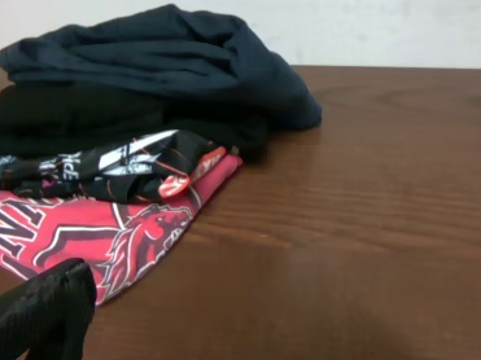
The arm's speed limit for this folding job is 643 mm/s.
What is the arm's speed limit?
643 mm/s

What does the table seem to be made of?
It seems to be made of brown wood or a wood-look material.

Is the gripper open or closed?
Can't tell from this view

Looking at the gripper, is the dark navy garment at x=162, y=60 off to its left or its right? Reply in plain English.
Left, no doubt.

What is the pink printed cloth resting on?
The brown table

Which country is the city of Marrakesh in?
Marrakesh is in Morocco.

